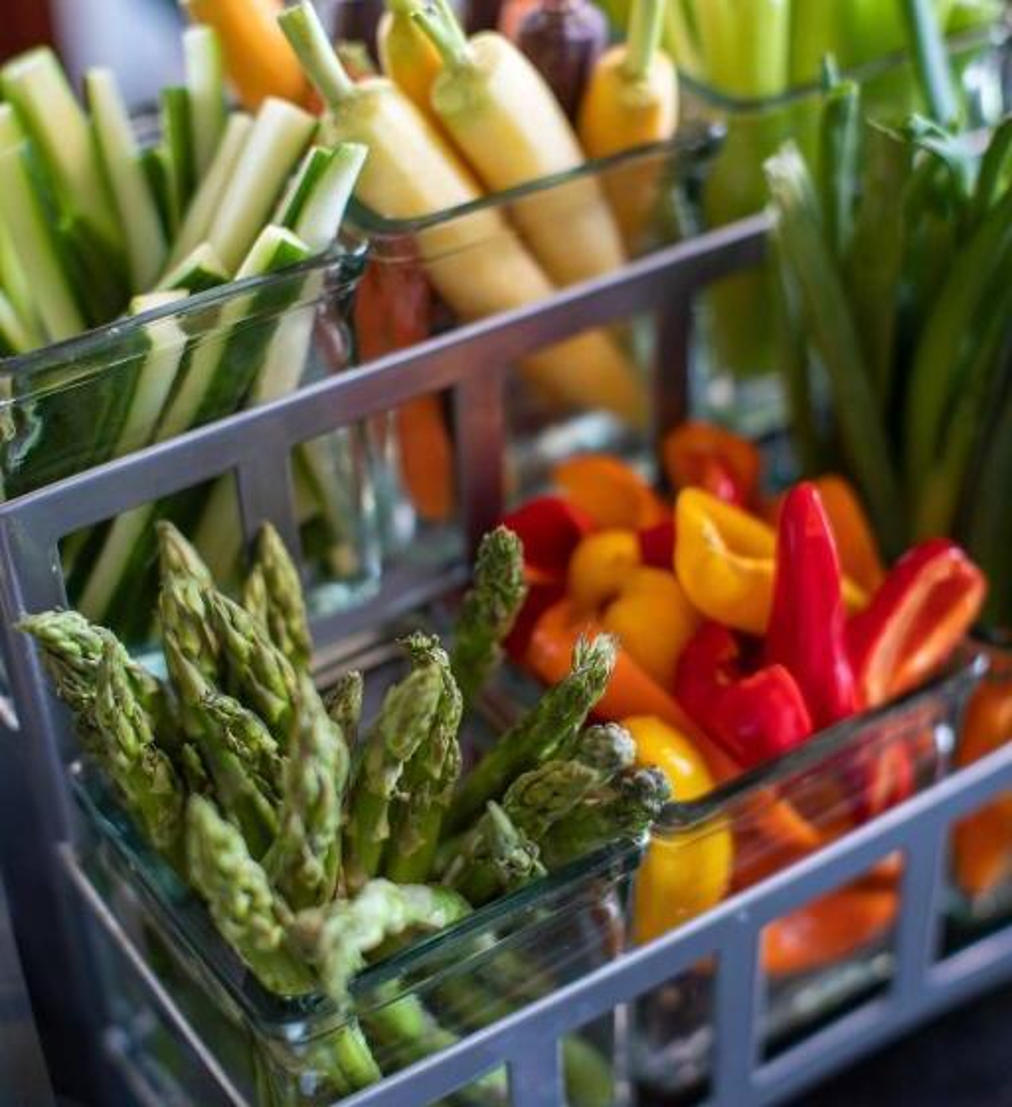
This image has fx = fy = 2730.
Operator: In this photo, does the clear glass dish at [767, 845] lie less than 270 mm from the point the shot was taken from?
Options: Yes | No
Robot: No
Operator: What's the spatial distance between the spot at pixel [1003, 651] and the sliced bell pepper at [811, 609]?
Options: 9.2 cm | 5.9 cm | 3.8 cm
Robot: 9.2 cm
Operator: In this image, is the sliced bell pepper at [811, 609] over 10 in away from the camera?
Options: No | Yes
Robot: Yes
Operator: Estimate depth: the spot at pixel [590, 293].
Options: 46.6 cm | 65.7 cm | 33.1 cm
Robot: 65.7 cm
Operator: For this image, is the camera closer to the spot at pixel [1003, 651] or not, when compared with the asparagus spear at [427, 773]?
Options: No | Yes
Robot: No
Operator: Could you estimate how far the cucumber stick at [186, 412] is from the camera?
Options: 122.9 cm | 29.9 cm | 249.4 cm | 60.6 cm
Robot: 60.6 cm
